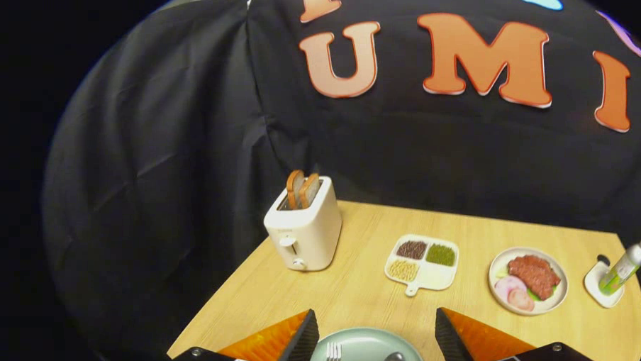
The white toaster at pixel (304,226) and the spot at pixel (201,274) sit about seventy-two centimetres from each other.
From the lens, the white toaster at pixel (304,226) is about forty-seven centimetres away.
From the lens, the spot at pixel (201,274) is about eighty-five centimetres away.
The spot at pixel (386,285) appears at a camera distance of forty-five centimetres.
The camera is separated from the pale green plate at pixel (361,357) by twenty-eight centimetres.
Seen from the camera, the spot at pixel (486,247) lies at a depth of forty-six centimetres.
